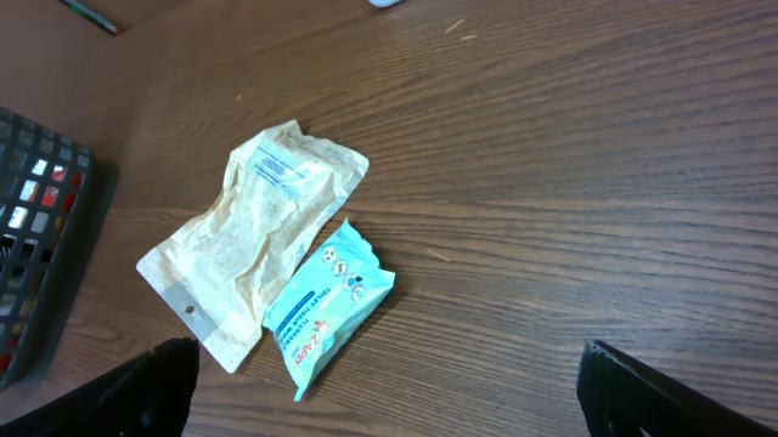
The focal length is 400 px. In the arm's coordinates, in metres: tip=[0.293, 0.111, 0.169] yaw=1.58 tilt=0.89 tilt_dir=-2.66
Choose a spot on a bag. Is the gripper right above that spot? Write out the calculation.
Bag: pixel (338, 285)
Going straight down, the gripper lands at: (528, 357)
Error right in the image ≈ -0.129 m
Error up in the image ≈ 0.050 m
Image right, in the arm's axes = (cos(yaw), sin(yaw)) = (cos(1.58), sin(1.58)) = (-0.009, 1.000)
Image up, in the arm's axes = (-sin(yaw), cos(yaw)) = (-1.000, -0.009)
Move = error right * image right + error up * image up = -0.129 * (-0.009, 1.000) + 0.050 * (-1.000, -0.009) = (-0.049, -0.129) m
Goal = tip + move = (0.293, 0.111) + (-0.049, -0.129) = (0.244, -0.018) m
Distance to move = sqrt((-0.049)^2 + (-0.129)^2) = 0.138 m
Lined up (within 0.02 m)? 0.138 >= 0.02, so no
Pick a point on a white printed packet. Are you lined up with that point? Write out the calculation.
White printed packet: pixel (216, 268)
Going straight down, the gripper lands at: (528, 357)
Error right in the image ≈ -0.279 m
Error up in the image ≈ 0.079 m
Image right, in the arm's axes = (cos(yaw), sin(yaw)) = (cos(1.58), sin(1.58)) = (-0.009, 1.000)
Image up, in the arm's axes = (-sin(yaw), cos(yaw)) = (-1.000, -0.009)
Move = error right * image right + error up * image up = -0.279 * (-0.009, 1.000) + 0.079 * (-1.000, -0.009) = (-0.076, -0.280) m
Goal = tip + move = (0.293, 0.111) + (-0.076, -0.280) = (0.217, -0.169) m
Distance to move = sqrt((-0.076)^2 + (-0.280)^2) = 0.290 m
Lined up (within 0.02 m)? 0.290 >= 0.02, so no
